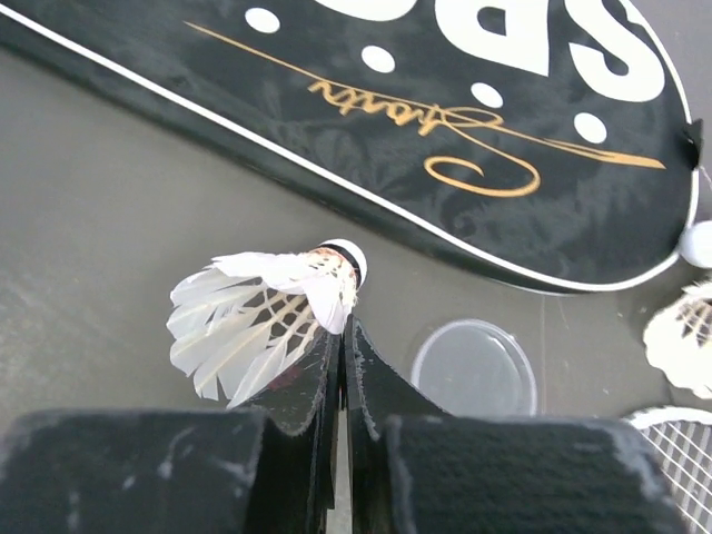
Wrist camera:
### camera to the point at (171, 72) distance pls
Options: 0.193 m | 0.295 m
0.193 m

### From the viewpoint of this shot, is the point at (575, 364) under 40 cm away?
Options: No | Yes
Yes

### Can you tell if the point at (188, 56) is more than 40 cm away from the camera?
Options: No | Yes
No

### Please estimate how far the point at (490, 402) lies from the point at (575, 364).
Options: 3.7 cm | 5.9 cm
5.9 cm

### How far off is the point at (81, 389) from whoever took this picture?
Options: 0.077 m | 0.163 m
0.163 m

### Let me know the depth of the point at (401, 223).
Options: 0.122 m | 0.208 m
0.208 m

